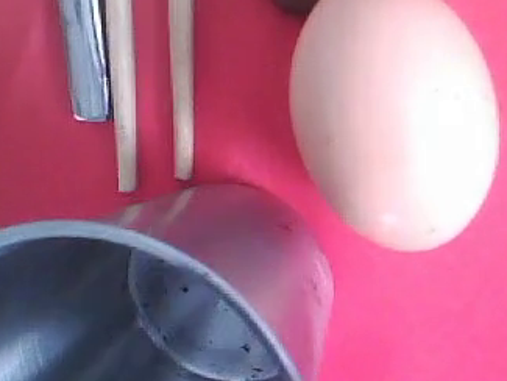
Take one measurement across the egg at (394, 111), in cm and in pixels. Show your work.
True size: about 4.2 cm
Opposite edges: (290, 111), (496, 111)
Apparent size = 496 - 290 = 206 px
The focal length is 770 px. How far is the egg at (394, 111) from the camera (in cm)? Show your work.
Distance = focal length * true size / apparent size = 770 * 4.2 / 206 = 15.7 cm
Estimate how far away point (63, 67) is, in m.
0.20
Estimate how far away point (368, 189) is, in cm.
15.2
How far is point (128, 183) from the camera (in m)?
0.20
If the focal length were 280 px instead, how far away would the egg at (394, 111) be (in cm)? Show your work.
Distance = focal length * true size / apparent size = 280 * 4.2 / 206 = 5.7 cm
